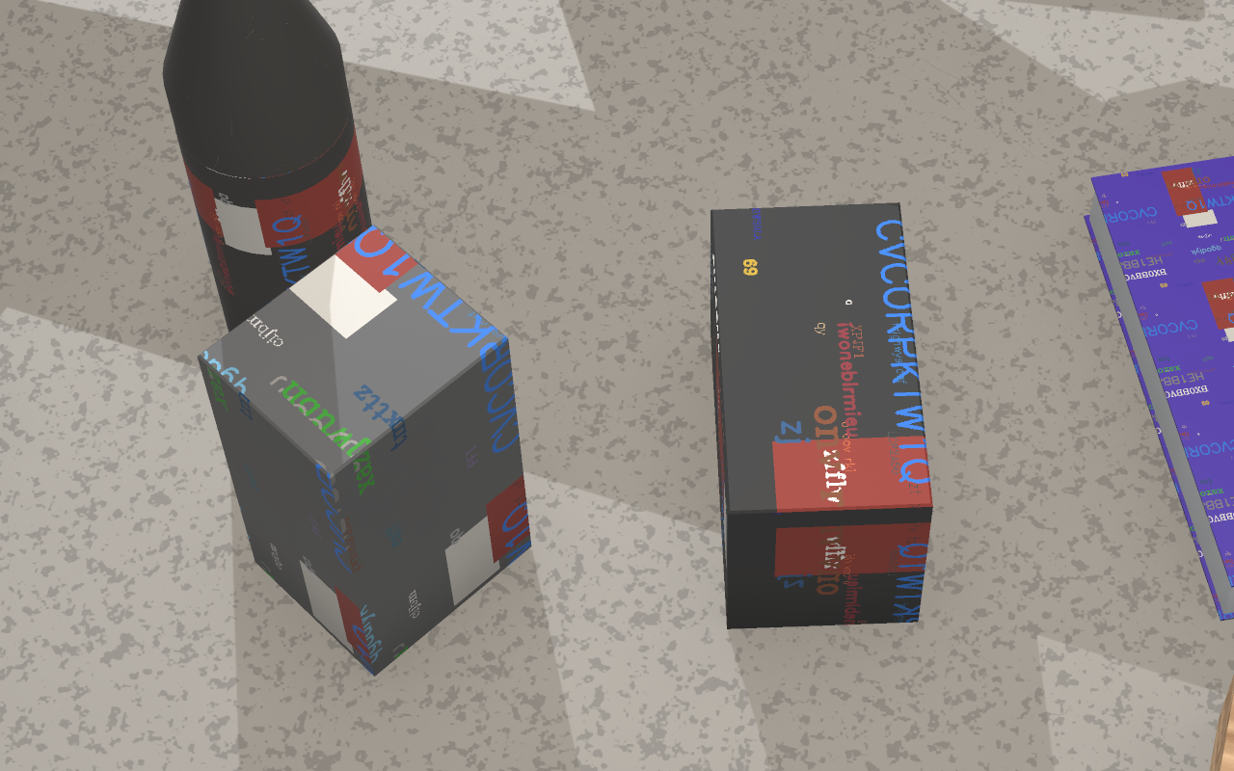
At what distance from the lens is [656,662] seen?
0.91m

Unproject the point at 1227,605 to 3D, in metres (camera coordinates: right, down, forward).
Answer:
(0.209, 0.075, 0.903)

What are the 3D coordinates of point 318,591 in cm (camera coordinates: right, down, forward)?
(-10.1, 6.9, 89.0)

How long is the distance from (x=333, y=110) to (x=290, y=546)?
0.15 m

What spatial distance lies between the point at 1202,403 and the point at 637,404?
0.662 ft

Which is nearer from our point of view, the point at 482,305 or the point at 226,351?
the point at 226,351

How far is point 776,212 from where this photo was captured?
3.004 ft

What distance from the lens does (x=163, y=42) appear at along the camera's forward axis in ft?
3.52

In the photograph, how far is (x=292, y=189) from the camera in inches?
35.07

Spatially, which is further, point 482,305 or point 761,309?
point 482,305

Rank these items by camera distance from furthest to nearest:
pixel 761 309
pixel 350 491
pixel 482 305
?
pixel 482 305, pixel 761 309, pixel 350 491

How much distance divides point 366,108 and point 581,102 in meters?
0.09

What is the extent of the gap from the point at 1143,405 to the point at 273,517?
318 mm

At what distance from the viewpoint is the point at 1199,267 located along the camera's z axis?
3.157ft

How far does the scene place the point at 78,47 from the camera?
1.07m

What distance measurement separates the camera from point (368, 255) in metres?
0.85

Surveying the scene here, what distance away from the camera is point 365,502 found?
2.706ft

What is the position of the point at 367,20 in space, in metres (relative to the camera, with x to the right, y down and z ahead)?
(-0.102, -0.149, 1.076)

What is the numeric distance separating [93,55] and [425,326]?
1.005 ft

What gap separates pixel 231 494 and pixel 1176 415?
0.34 meters

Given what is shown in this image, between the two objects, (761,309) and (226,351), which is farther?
(761,309)

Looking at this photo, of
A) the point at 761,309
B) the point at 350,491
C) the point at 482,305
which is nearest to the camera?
the point at 350,491

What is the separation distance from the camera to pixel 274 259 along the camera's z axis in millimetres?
920
